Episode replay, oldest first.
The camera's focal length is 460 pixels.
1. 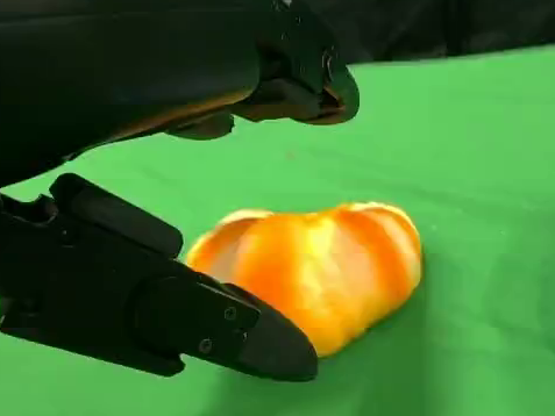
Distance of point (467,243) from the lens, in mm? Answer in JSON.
{"estimate_mm": 220}
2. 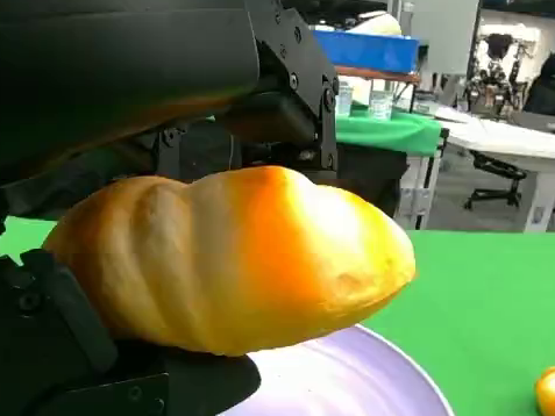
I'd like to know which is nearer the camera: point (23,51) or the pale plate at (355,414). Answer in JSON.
{"estimate": "point (23,51)"}
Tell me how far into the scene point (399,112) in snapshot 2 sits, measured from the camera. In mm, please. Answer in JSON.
{"estimate_mm": 1018}
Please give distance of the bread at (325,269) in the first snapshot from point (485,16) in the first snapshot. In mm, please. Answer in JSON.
{"estimate_mm": 757}
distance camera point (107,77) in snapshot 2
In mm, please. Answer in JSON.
{"estimate_mm": 64}
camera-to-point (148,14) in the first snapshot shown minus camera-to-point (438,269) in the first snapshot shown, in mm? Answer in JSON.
{"estimate_mm": -143}
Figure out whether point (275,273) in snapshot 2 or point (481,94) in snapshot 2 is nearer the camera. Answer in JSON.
{"estimate": "point (275,273) in snapshot 2"}
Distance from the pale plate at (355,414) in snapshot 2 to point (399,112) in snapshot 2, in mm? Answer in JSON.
{"estimate_mm": 882}
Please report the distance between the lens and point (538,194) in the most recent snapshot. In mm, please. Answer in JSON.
{"estimate_mm": 1105}
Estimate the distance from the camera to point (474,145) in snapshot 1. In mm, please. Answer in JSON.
{"estimate_mm": 290}
